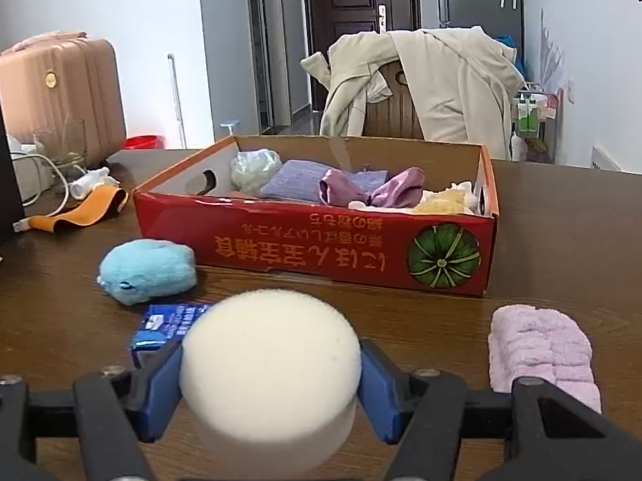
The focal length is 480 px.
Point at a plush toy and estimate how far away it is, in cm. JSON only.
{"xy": [139, 271], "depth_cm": 37.6}
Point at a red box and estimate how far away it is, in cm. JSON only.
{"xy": [185, 205], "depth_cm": 42.0}
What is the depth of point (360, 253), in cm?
37.6
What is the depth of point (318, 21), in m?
4.511
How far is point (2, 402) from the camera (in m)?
0.076
